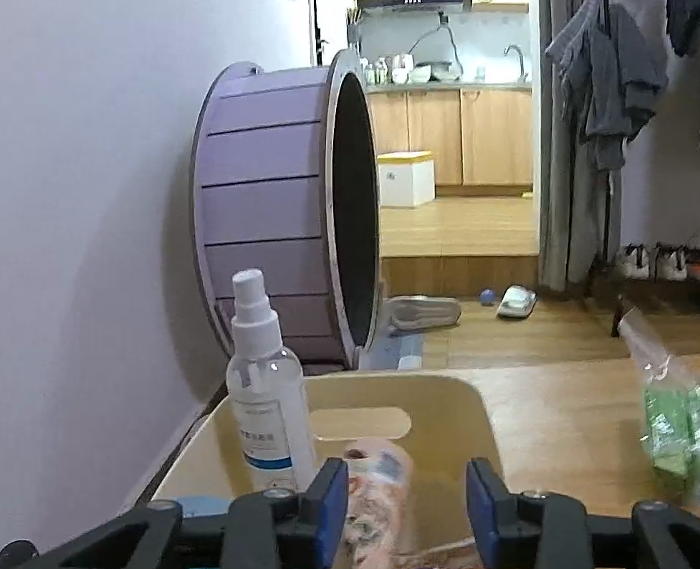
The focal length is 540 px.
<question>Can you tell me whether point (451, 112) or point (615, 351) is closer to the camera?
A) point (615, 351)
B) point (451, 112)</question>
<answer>A</answer>
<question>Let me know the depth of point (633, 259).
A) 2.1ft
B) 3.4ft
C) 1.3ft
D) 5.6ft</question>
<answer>D</answer>
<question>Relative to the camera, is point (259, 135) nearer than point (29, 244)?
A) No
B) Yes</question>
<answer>A</answer>
